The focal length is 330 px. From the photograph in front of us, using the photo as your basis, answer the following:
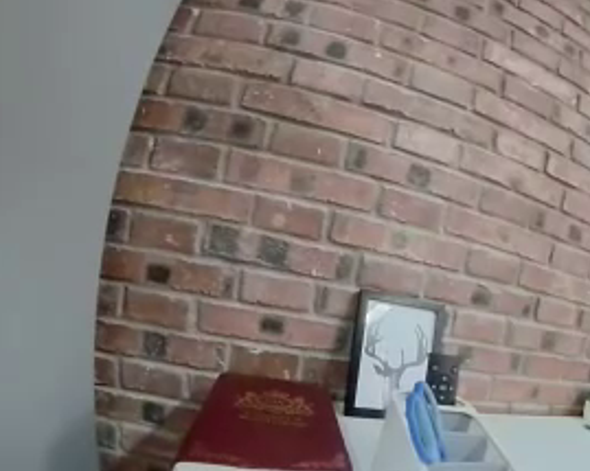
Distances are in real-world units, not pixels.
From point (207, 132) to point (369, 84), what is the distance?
0.275 meters

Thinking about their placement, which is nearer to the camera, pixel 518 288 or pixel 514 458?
pixel 514 458

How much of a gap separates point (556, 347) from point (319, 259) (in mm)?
526

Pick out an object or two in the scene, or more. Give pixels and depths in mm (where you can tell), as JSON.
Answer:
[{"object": "scissors", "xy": [417, 415]}, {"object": "container", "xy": [468, 443], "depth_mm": 248}]

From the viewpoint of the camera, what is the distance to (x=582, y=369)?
50.6 cm

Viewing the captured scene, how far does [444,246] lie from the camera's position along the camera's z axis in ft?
1.753

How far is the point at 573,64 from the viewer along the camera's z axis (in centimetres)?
56.2

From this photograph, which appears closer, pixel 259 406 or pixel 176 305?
pixel 259 406

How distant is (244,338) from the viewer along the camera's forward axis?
53.2 centimetres

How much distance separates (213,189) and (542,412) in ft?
2.573

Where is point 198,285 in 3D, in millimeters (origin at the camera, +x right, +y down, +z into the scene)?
(-154, 75, 540)

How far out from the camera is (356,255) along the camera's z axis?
0.538 meters

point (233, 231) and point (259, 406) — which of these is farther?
point (233, 231)

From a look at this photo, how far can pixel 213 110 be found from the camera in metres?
0.560

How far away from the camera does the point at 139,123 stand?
1.844 feet

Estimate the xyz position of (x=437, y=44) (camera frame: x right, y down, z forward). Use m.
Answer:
(0.238, -0.371, 0.564)

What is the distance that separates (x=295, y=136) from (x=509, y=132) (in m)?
0.398

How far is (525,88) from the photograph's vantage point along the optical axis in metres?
0.557
